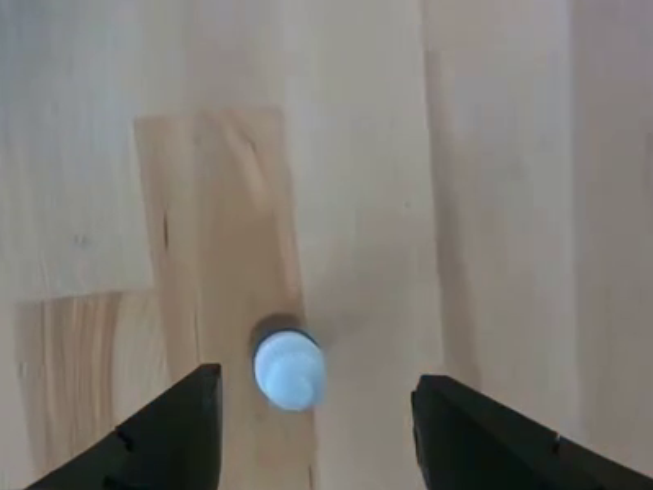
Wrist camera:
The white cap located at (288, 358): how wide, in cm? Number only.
1.8

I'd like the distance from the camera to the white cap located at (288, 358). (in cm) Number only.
12.5

